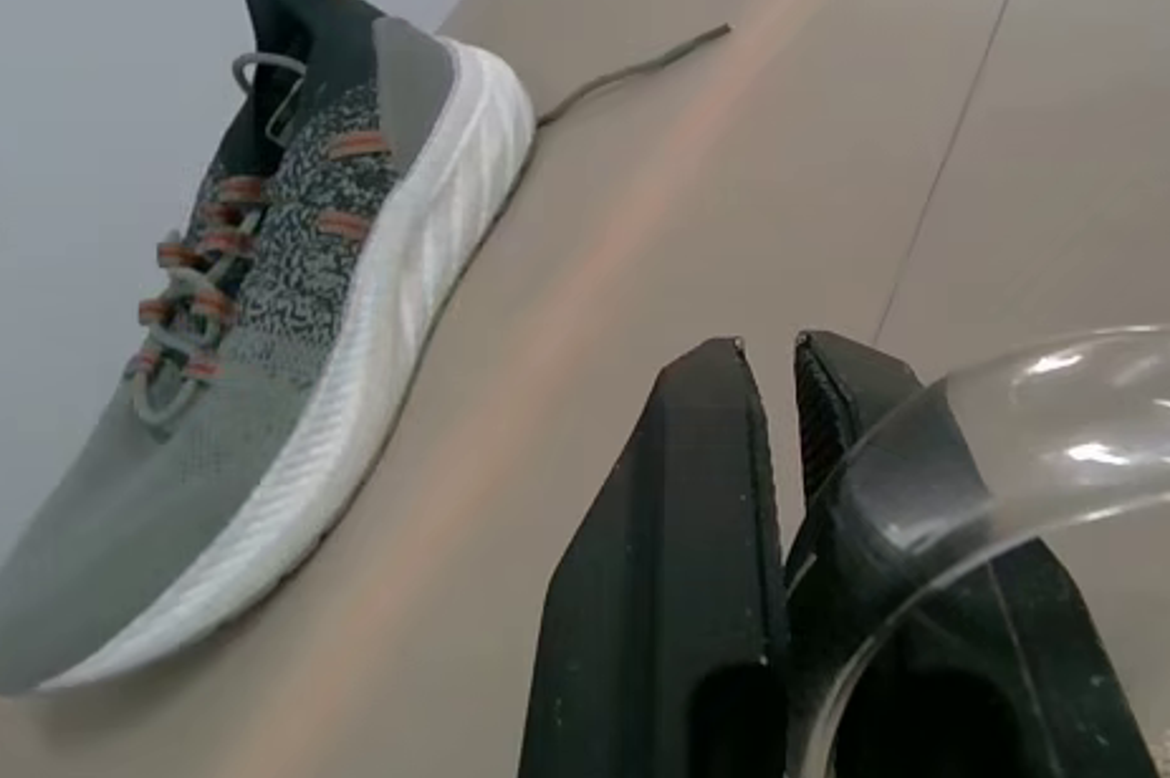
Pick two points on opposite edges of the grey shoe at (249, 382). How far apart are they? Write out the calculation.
Real span ~ 23.1 cm
Endpoints: (120, 671), (409, 25)
Span in the image = sqrt((409 - 120)**2 + (671 - 25)**2) = 708 px
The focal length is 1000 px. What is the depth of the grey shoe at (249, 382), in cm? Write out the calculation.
Distance = focal length * real span / span in the image = 1000 * 23.1 / 708 = 32.6 cm
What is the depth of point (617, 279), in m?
0.30
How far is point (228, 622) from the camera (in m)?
0.30
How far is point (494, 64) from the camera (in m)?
0.39
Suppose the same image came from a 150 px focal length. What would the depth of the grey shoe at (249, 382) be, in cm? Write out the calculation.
Distance = focal length * real span / span in the image = 150 * 23.1 / 708 = 4.9 cm
